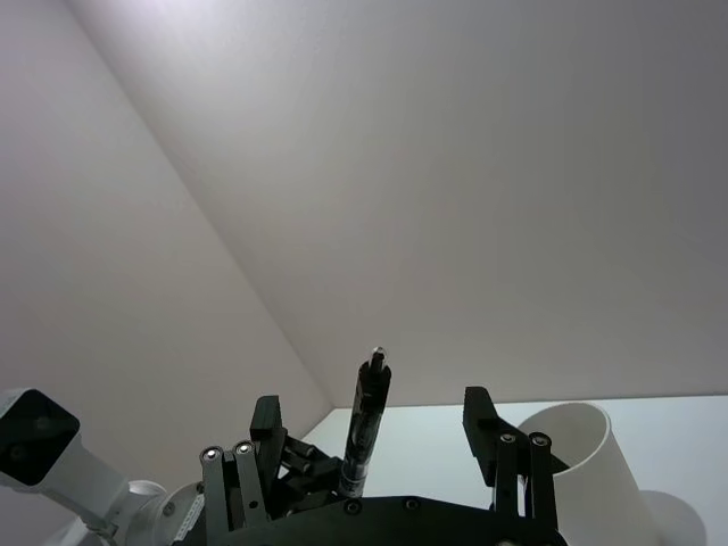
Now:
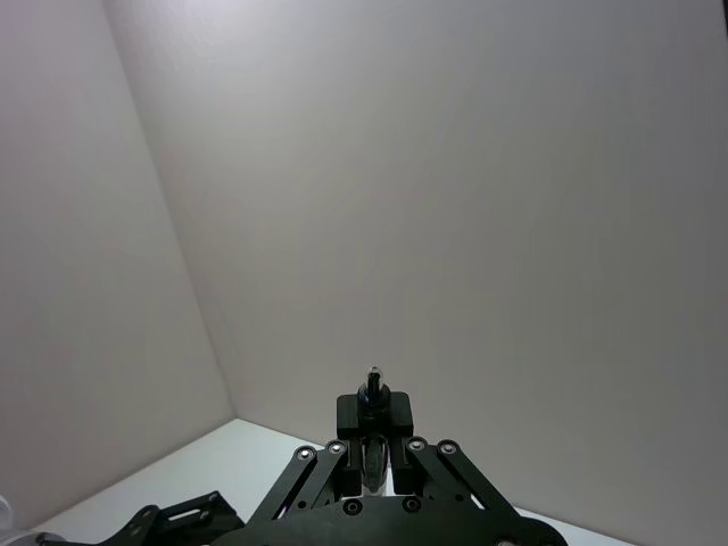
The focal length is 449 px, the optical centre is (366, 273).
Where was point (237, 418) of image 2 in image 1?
[335, 408]
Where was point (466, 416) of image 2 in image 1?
[557, 330]
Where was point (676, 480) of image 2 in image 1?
out of view
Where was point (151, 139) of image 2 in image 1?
[193, 175]
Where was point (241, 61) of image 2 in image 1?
[251, 71]
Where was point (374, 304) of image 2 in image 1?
[436, 252]
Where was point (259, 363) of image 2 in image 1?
[346, 350]
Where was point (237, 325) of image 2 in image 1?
[315, 321]
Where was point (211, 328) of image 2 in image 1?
[292, 332]
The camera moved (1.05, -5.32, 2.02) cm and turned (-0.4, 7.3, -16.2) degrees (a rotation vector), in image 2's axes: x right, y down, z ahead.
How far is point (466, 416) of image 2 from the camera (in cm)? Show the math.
Match in image 1: (557, 330)
Lens distortion: small
With the camera's turn undone = (557, 330) rotated by (0.4, -7.3, 16.2) degrees = (471, 366)
Parallax in y = 366 - 416 = -50 px
Pixels from centre = 366 - 273 = 93 px
Depth = (focal length * move down - pixels from centre * move ahead) / parallax = (449 * (-5.32) - 93 * 2.02) / (-50) = (-2388.68 - 187.86) / (-50) = -2576.54 / (-50) = 51.5 cm
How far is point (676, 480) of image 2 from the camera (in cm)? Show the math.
Match in image 1: out of view, so can't triangulate
Estimated depth ~ 38.8 cm
